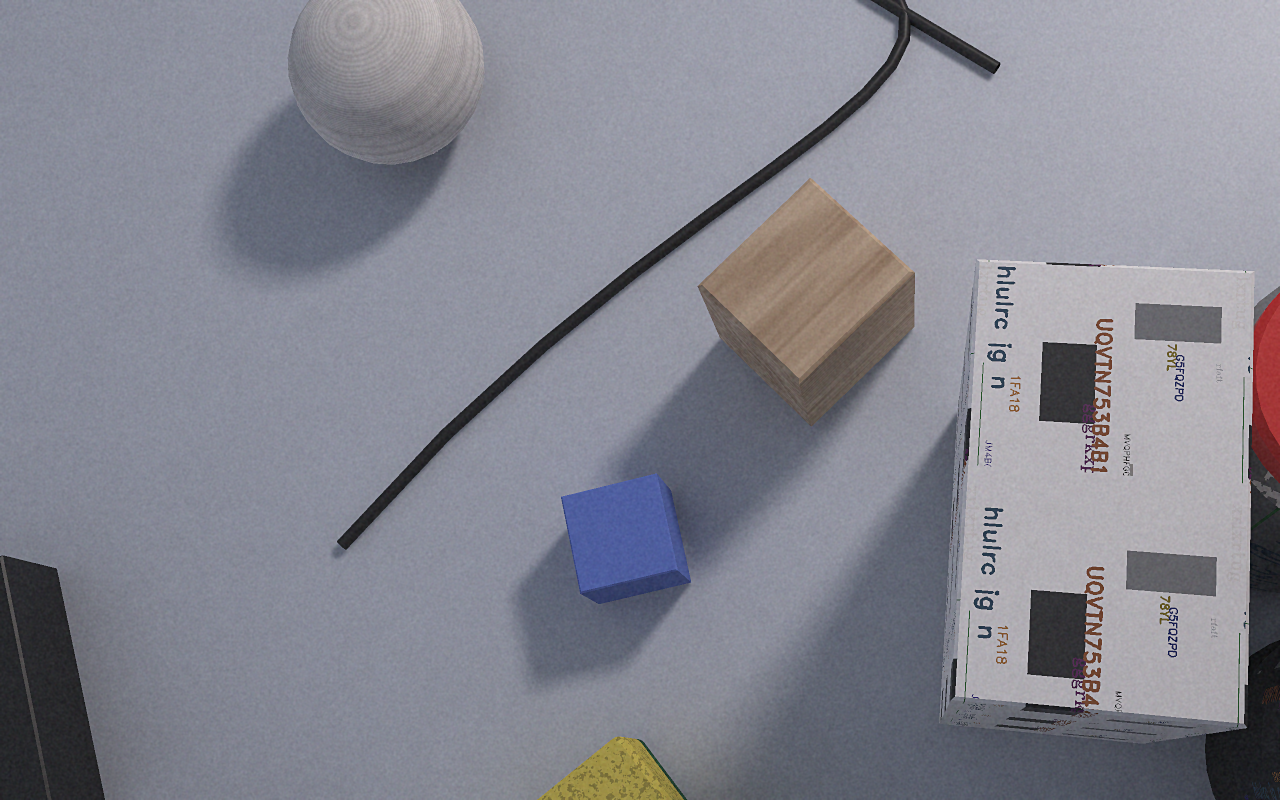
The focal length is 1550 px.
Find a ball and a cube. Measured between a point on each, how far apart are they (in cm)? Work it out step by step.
Ball: pixel (386, 75), depth ≈ 50.3 cm
Cube: pixel (625, 539), depth ≈ 48.4 cm
Gap across the image ≈ 16.8 cm
Depth gap = 50.3 - 48.4 = 1.9 cm
Total distance = √(gap across the image² + depth gap²) = √(16.8² + 1.9²) = 16.9 cm
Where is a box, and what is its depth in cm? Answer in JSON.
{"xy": [1102, 503], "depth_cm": 34.1}
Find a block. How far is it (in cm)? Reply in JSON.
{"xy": [811, 301], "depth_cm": 46.2}
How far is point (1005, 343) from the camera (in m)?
0.353
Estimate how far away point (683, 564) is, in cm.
49.9
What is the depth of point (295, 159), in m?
0.570
